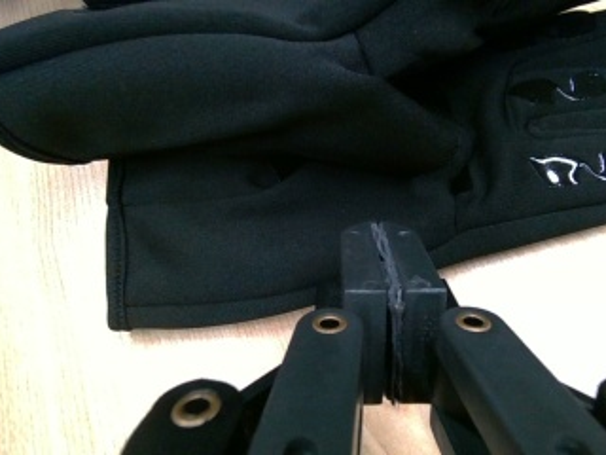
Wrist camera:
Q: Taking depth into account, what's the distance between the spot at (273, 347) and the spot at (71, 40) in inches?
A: 4.0 in
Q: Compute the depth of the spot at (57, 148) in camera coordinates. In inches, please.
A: 5.1 in
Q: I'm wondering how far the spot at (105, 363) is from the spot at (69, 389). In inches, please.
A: 0.5 in
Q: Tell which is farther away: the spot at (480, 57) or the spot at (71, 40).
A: The spot at (480, 57)
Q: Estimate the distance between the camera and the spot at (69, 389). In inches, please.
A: 5.2 in
